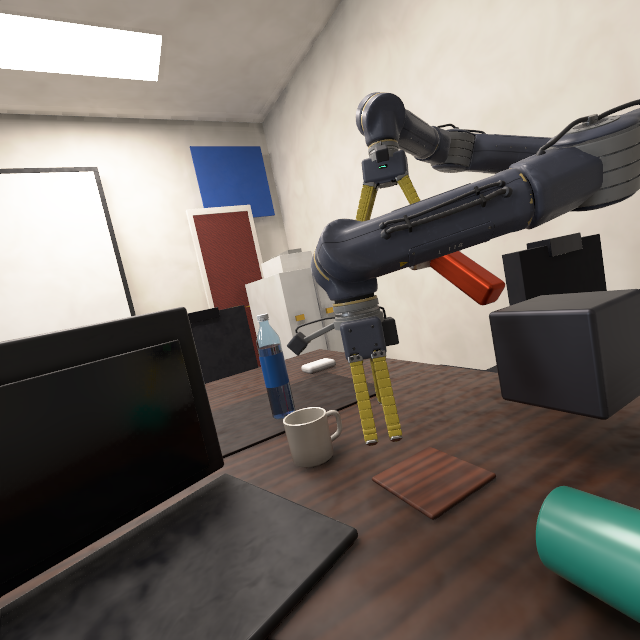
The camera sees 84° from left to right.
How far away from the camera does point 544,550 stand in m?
0.35

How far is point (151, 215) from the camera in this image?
389.4 cm

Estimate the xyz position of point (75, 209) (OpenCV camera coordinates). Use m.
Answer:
(-2.409, -1.089, 3.467)

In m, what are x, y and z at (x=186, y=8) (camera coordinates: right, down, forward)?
(-0.979, -2.285, 2.581)

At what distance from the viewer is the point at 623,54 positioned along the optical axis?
146.7 cm

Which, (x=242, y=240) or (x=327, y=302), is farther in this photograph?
(x=242, y=240)

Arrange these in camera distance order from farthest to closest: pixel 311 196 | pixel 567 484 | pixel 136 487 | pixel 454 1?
pixel 311 196
pixel 454 1
pixel 136 487
pixel 567 484

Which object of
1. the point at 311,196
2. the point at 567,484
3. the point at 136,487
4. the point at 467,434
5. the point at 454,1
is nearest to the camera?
the point at 567,484

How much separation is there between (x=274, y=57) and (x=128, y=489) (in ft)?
12.75

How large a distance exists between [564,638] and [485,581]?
0.08 meters

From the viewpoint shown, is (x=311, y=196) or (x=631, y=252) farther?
(x=311, y=196)

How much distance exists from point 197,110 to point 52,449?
171.92 inches

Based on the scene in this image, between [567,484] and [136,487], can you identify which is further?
[136,487]

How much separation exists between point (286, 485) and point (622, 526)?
1.587 ft

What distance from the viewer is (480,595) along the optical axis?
0.36 meters

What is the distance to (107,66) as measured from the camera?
9.719 ft

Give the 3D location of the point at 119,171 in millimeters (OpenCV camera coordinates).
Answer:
(-2139, -1584, 3753)

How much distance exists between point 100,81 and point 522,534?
4.25 m

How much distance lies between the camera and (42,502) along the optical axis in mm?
490

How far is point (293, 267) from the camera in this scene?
11.289 feet

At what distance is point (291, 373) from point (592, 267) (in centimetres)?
123.7

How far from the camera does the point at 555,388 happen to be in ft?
1.75

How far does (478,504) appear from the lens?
0.49 meters
